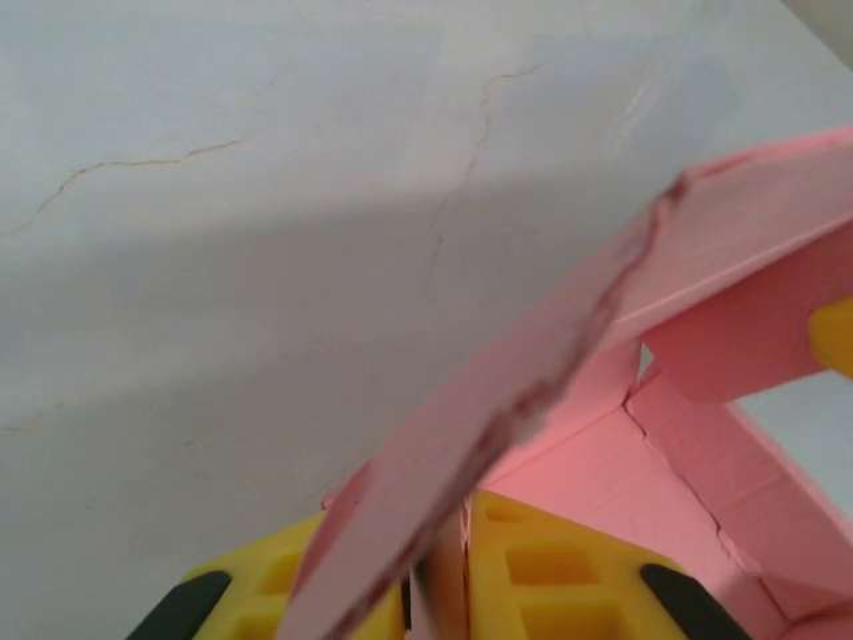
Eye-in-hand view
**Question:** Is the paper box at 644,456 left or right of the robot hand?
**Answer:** Right

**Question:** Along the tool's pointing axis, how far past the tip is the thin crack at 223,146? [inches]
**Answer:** 7.4 in

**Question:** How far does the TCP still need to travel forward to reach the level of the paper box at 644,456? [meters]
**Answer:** 0.101 m

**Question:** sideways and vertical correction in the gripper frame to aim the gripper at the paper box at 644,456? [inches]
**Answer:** 3.4 in right, then 2.9 in down

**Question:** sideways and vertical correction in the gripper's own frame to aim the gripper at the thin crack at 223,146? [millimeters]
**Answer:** 100 mm left, then 39 mm up

